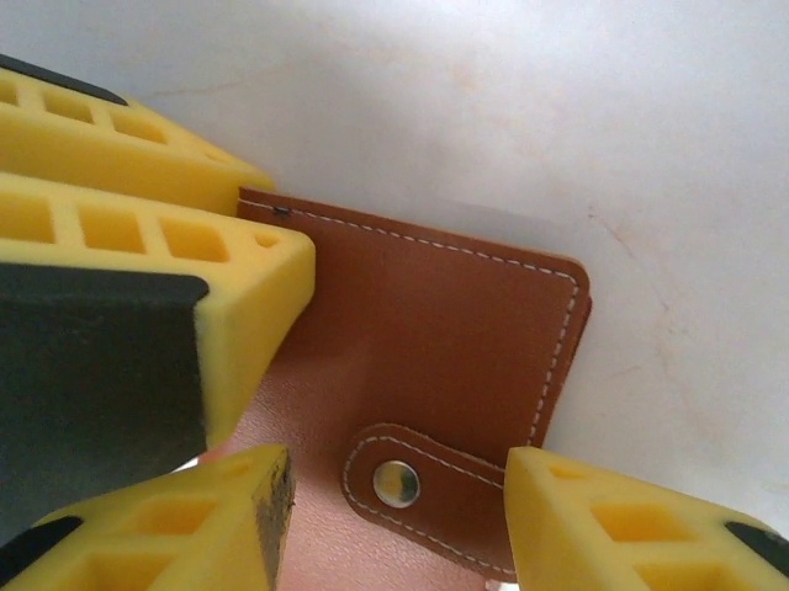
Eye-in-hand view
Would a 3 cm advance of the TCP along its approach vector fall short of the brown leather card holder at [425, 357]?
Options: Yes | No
No
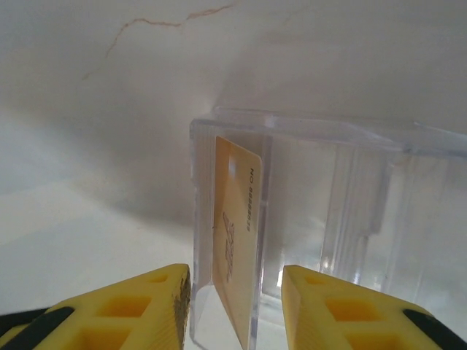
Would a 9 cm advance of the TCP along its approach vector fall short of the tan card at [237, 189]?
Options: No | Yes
No
